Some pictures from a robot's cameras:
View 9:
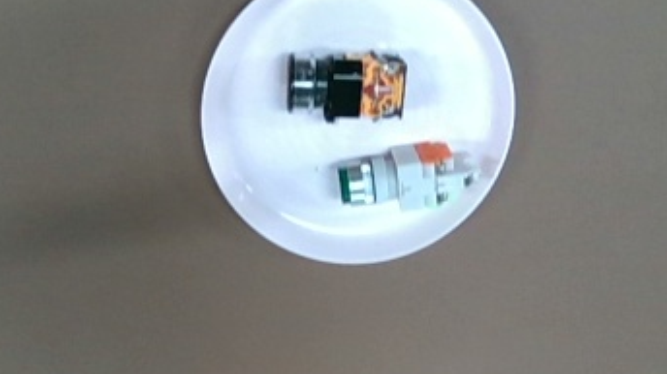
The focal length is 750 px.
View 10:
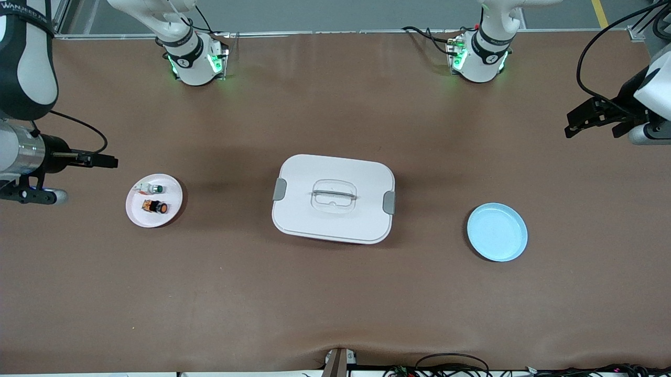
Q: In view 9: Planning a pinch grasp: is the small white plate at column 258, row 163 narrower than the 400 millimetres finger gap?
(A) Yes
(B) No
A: A
